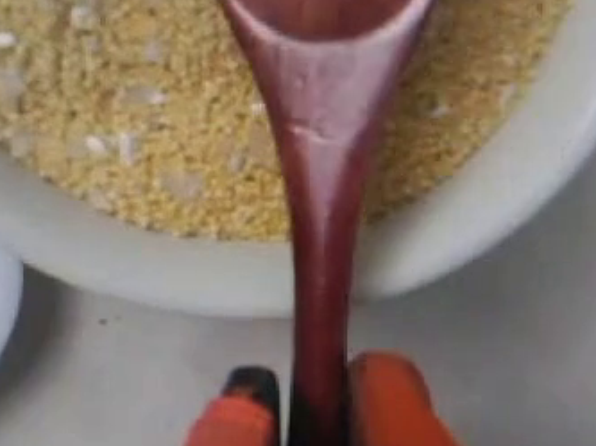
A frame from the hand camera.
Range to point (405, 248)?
13.5 cm
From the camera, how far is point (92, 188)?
13.0 cm
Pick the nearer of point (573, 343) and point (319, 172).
point (319, 172)
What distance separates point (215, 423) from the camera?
10.0 cm
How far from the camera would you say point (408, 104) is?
13.9 cm
